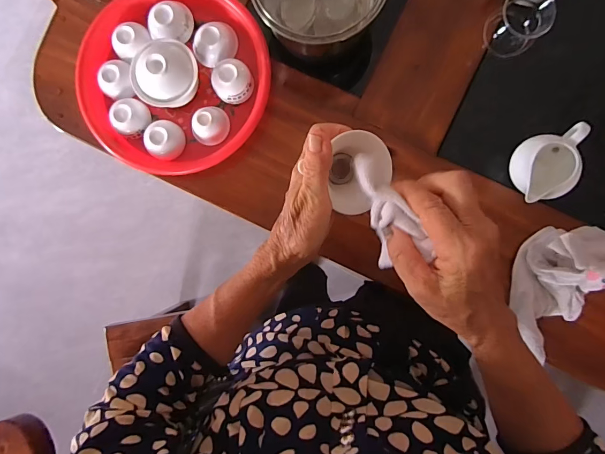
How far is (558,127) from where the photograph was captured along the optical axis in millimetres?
494

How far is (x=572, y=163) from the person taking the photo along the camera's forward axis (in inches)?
18.53

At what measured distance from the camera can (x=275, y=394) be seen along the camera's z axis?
303 mm

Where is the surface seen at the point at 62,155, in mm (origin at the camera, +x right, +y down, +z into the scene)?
(-840, -250, 1323)

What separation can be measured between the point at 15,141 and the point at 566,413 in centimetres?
170.9

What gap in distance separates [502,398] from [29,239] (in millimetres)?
1488

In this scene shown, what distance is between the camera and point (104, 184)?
4.285 feet

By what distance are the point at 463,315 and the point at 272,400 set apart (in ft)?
0.524

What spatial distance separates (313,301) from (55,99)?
0.708 m

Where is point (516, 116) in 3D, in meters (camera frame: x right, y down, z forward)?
(0.283, -0.146, 0.499)

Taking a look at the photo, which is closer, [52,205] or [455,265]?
[455,265]

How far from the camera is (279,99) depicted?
536 millimetres

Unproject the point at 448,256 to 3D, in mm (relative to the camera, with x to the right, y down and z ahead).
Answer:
(96, 19, 249)

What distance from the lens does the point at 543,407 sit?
0.286 metres

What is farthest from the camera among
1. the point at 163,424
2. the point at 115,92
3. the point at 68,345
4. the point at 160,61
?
the point at 68,345

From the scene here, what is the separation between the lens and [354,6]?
0.440 meters

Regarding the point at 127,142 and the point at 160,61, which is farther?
the point at 127,142

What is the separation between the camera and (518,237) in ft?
1.622

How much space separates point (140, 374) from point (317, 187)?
0.689ft

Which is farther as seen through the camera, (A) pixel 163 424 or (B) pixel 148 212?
(B) pixel 148 212

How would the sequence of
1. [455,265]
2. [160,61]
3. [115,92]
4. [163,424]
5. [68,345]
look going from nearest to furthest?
[455,265]
[163,424]
[160,61]
[115,92]
[68,345]

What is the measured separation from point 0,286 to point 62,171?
45.2 centimetres

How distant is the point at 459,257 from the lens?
0.802ft
